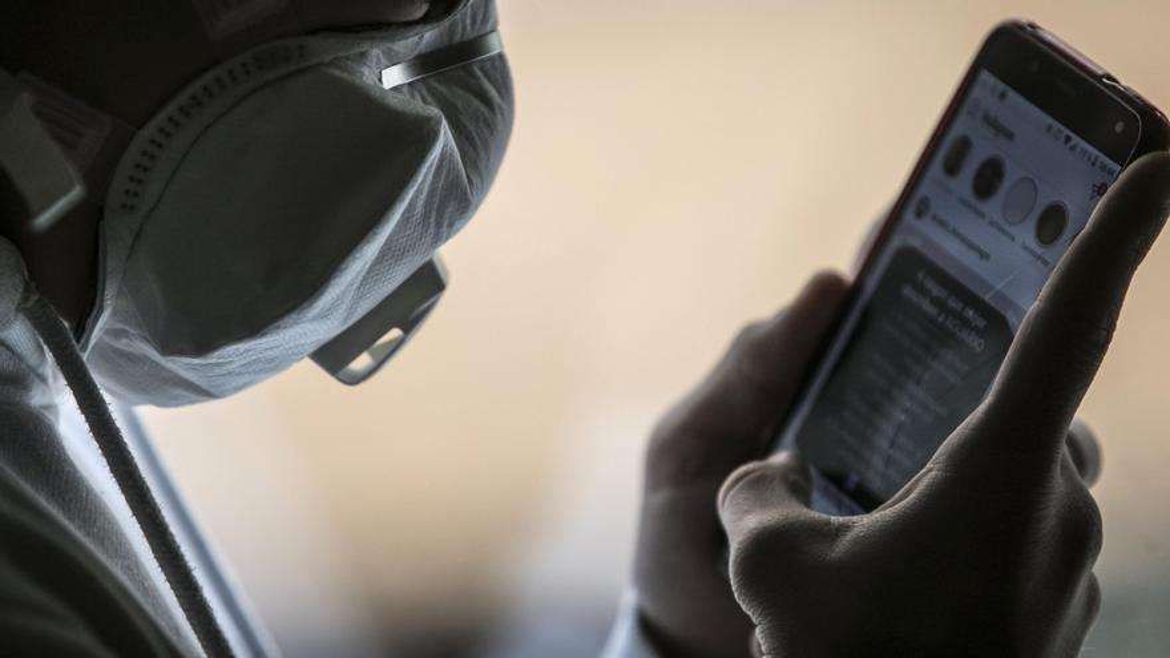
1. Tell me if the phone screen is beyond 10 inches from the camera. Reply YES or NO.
YES
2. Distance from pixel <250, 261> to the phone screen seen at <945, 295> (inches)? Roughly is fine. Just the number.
7
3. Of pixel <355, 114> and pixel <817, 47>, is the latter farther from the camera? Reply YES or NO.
YES
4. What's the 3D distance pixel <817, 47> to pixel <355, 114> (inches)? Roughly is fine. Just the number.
10
